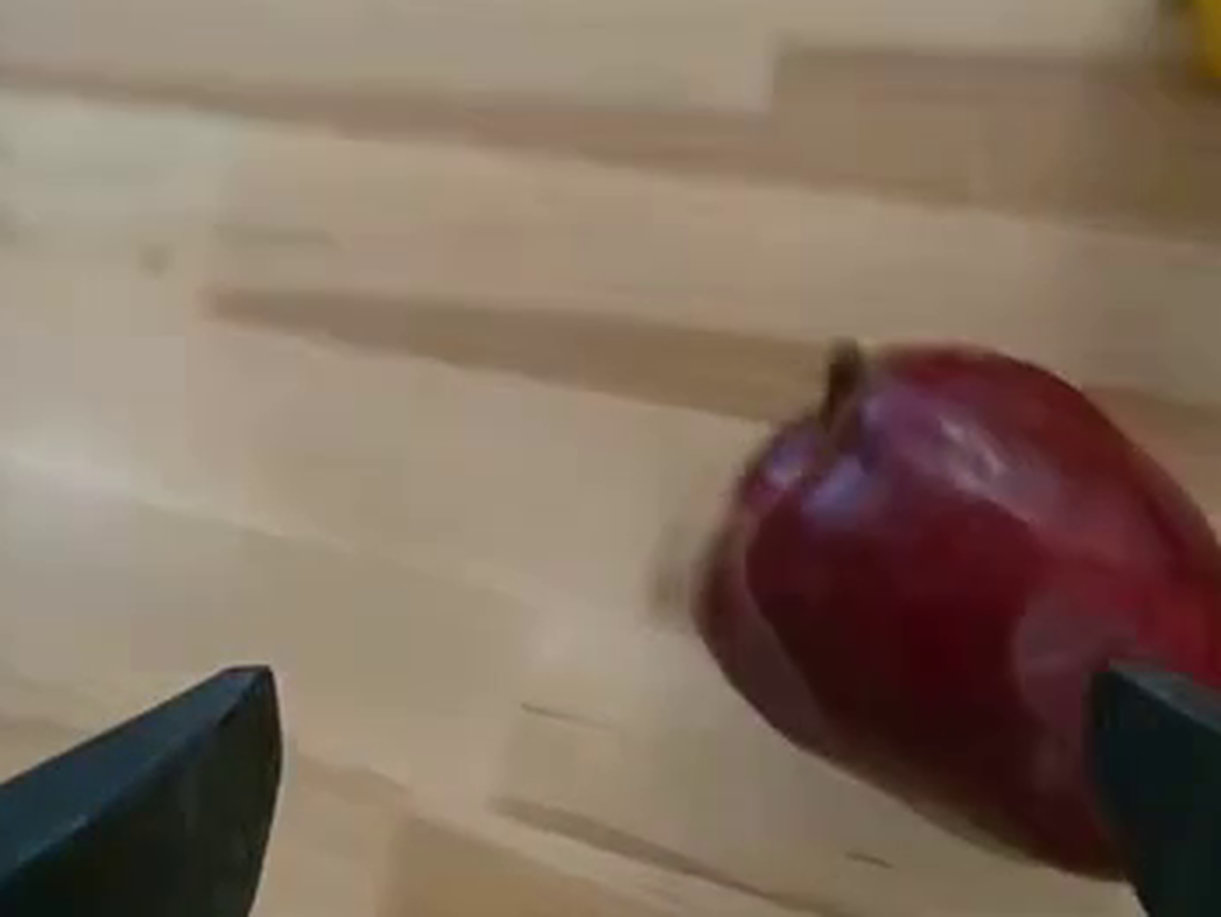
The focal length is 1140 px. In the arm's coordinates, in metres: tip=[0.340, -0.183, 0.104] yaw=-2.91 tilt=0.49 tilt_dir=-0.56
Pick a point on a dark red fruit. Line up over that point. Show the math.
Dark red fruit: at (963, 554)
Spot straight below the gripper: (807, 651)
Offset right in the picture ≈ 0.022 m
Offset up in the picture ≈ 0.014 m
Picture right, in the arm's axes = (cos(yaw), sin(yaw)) = (cos(-2.91), sin(-2.91)) = (-0.973, -0.230)
Picture up, in the arm's axes = (-sin(yaw), cos(yaw)) = (0.230, -0.973)
Move = offset right * picture right + offset up * picture up = 0.022 * (-0.973, -0.230) + 0.014 * (0.230, -0.973) = (-0.018, -0.019) m
Goal = tip + move = (0.340, -0.183) + (-0.018, -0.019) = (0.322, -0.202) m
Distance to move = sqrt((-0.018)^2 + (-0.019)^2) = 0.026 m
Lined up before the move (within 0.02 m)? 0.026 >= 0.02, so no
